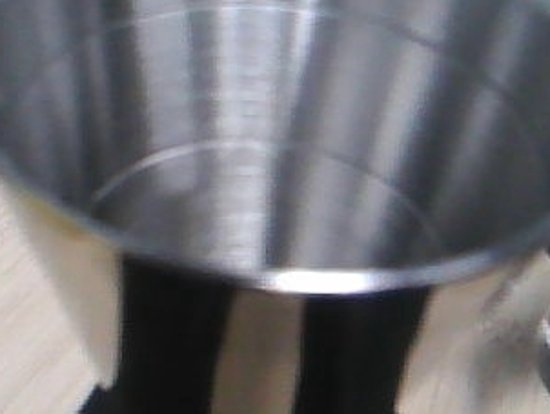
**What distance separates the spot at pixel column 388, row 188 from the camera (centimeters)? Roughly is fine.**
10 cm or so.

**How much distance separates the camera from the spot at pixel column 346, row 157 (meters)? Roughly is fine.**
The camera is 0.10 m from the spot at pixel column 346, row 157.

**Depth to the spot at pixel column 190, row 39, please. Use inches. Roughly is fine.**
Approximately 4 in.

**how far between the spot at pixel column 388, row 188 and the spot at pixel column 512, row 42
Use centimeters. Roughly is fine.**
Roughly 2 cm in a straight line.

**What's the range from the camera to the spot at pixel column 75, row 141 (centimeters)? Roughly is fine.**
Depth: 9 cm.

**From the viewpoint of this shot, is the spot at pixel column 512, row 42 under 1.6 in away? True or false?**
False

